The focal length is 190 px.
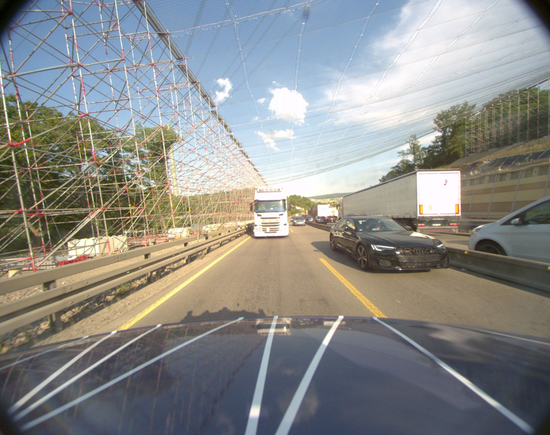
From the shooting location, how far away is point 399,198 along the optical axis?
1348 centimetres

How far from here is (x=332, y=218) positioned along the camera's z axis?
3833 centimetres

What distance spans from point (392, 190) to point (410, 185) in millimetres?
1949

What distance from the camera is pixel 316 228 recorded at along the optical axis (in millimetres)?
24423

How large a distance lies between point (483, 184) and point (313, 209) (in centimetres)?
4586

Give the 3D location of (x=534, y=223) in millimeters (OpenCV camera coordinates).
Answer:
(5678, 79, 4248)

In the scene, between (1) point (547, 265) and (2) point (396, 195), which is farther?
(2) point (396, 195)

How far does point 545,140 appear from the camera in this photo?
53.6 meters

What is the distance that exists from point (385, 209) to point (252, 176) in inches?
1888

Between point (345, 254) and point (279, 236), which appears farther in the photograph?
point (279, 236)

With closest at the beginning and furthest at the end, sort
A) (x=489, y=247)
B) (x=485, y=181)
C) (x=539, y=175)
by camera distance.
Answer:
(x=489, y=247) < (x=539, y=175) < (x=485, y=181)

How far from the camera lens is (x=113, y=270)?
372cm

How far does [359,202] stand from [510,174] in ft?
180

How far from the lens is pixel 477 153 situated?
74.5m

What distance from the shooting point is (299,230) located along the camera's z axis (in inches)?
865

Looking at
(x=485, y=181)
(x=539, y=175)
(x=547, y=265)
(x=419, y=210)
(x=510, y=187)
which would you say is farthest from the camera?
(x=485, y=181)

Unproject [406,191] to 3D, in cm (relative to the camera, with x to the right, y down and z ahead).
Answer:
(853, -184, 1263)

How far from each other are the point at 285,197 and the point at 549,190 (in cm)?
5861

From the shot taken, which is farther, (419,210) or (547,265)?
(419,210)

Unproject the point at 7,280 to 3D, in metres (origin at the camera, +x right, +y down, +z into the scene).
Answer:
(-9.31, 2.10, 6.69)

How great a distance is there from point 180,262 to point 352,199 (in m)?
20.3

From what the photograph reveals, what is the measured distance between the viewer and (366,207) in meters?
18.6

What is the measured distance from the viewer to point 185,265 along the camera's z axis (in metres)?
6.70
